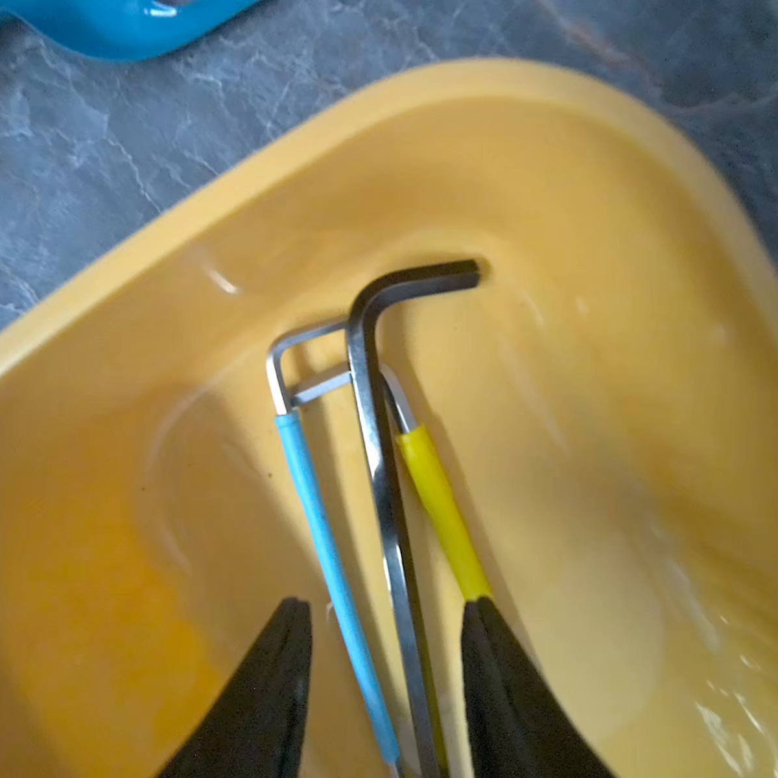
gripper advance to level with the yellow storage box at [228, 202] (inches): 0.4
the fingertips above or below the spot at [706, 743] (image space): above
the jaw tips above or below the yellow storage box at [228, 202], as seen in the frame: below
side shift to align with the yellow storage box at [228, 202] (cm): left: 2.4
